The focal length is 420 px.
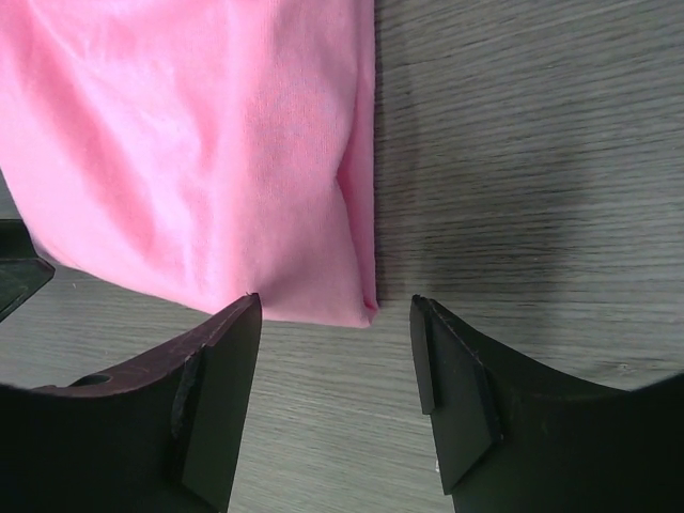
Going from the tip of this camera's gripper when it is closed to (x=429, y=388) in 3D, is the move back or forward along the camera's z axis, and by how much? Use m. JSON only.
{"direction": "back", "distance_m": 0.027}

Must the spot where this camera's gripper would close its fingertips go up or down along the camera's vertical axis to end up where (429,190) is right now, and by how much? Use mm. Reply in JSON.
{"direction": "up", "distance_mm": 41}

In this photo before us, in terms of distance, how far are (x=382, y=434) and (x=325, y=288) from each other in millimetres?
82

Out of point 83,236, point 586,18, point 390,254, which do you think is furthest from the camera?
point 83,236

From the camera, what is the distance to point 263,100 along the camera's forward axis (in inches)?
4.88

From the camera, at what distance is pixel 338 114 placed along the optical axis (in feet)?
0.417

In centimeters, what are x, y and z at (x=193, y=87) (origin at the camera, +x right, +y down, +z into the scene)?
(-4.8, -5.4, 13.3)

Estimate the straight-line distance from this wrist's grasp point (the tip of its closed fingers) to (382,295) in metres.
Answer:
0.025

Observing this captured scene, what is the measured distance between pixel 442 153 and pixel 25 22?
0.171 meters

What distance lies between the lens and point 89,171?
0.170 m

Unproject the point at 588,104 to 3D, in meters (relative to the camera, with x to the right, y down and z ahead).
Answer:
(0.069, -0.043, 0.117)

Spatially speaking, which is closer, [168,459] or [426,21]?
[168,459]

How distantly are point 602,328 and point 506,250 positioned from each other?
3.8 cm

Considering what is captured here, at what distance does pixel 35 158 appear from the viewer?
0.180 m

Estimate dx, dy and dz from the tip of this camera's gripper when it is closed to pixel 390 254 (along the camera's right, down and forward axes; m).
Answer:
(0.021, -0.018, 0.011)

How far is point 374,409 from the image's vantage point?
18.4 cm

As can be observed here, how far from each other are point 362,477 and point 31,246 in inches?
8.87

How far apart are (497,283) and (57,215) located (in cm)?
18.9

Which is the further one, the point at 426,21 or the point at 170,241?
the point at 170,241

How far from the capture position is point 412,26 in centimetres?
13.4

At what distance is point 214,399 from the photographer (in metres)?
0.095

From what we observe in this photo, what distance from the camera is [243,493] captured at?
9.82 inches

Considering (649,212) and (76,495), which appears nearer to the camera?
(76,495)

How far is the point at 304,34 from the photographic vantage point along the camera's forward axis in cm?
11.9

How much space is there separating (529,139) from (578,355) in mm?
72

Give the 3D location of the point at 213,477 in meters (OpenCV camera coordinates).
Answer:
(-0.030, 0.050, 0.095)

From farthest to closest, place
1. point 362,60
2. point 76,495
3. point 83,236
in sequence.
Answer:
point 83,236, point 362,60, point 76,495
